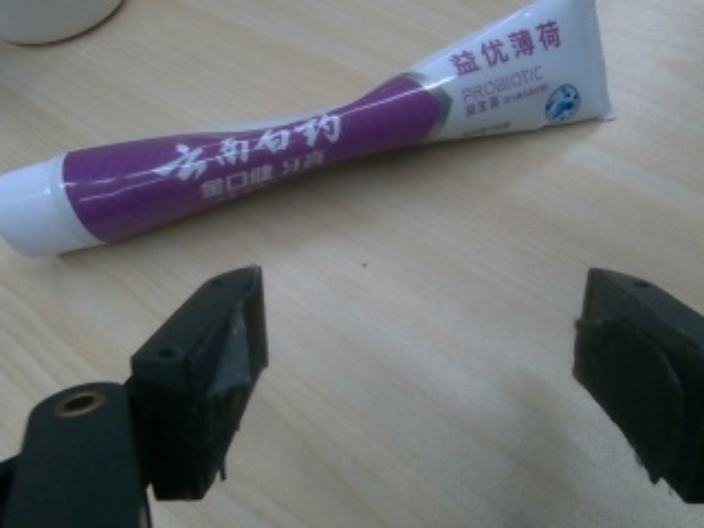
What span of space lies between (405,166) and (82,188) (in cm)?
10.0

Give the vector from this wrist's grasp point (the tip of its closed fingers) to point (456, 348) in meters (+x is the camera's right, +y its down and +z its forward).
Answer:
(0.014, 0.017, 0.021)

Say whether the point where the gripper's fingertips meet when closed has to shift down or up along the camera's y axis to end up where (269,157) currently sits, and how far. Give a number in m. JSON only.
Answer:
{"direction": "up", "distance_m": 0.037}

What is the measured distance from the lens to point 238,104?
0.192 meters

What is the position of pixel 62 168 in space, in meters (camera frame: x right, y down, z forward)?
(-0.083, -0.028, 0.142)

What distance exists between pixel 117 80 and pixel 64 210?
0.310 ft

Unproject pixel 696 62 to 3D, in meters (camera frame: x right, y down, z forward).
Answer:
(0.131, -0.076, 0.173)

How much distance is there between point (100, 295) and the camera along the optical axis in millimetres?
157

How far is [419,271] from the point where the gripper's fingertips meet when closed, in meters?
0.035

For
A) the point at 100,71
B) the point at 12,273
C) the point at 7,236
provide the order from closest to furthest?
the point at 7,236, the point at 12,273, the point at 100,71

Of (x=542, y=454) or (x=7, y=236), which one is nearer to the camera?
(x=542, y=454)

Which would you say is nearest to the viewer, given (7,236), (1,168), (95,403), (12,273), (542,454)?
(95,403)

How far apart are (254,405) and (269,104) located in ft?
0.384

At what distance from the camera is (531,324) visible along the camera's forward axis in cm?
13.3

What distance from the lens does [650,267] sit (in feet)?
0.447

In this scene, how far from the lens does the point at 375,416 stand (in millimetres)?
127

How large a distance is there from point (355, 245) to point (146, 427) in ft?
0.311

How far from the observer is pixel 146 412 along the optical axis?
6.8 cm

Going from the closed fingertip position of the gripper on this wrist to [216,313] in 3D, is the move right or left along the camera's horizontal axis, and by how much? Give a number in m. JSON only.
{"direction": "left", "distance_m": 0.037}

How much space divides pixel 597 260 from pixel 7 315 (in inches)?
7.29

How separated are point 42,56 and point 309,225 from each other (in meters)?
0.165

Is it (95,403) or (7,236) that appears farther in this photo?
(7,236)

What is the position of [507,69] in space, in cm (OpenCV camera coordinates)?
(4.9, -6.1, 14.7)

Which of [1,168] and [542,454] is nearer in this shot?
[542,454]

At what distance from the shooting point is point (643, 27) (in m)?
0.185

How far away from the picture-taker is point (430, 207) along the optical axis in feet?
0.513

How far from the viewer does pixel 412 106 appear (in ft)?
0.467
